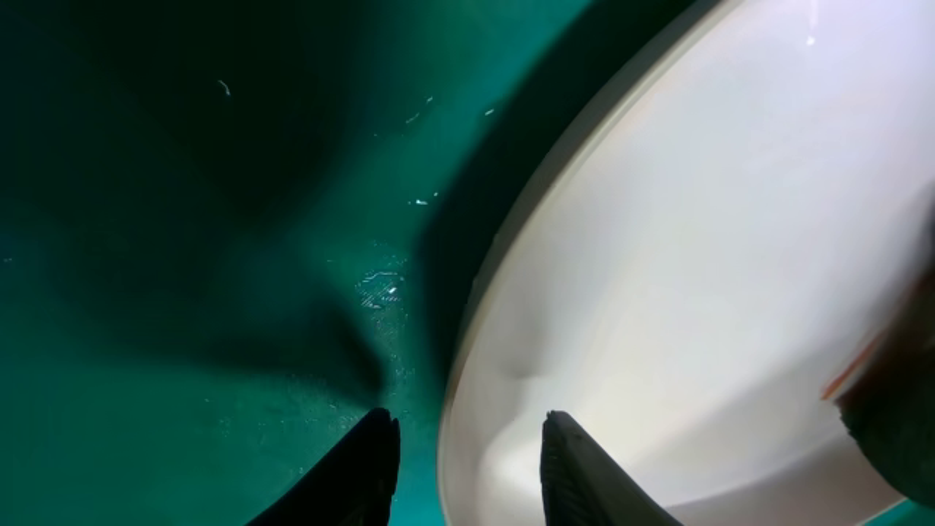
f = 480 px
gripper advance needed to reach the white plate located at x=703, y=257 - 2 cm
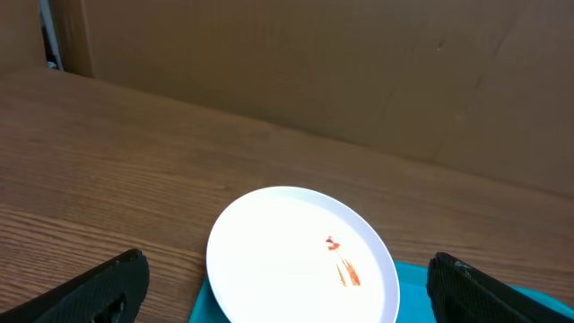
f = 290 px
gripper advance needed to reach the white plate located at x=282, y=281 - 13 cm
